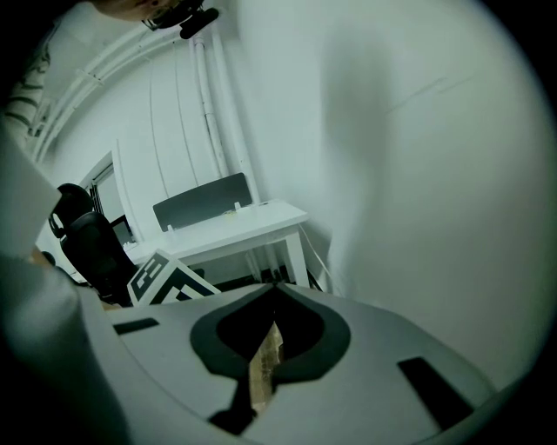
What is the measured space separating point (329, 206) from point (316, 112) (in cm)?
34.6

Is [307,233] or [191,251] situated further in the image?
[307,233]

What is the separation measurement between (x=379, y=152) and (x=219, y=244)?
19.06 inches

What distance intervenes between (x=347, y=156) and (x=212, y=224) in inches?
27.29

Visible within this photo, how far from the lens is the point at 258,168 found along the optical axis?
1.042 metres

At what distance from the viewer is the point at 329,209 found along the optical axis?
20.15 inches

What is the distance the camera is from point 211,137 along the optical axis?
85.1 cm

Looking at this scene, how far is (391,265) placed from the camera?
26.2 cm

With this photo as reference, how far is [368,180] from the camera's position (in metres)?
0.272

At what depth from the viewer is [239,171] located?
1003mm

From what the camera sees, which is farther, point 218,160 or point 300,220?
point 218,160

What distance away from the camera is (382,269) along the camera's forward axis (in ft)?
0.970

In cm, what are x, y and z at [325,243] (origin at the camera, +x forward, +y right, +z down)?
(64.3, 24.7, 12.4)

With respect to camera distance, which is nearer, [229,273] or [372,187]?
[372,187]

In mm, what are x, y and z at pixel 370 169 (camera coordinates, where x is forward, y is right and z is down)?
(255, 215, -114)

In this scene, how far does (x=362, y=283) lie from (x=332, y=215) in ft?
0.925

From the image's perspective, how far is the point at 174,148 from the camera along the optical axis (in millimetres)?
865

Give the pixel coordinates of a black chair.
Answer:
[88, 244]
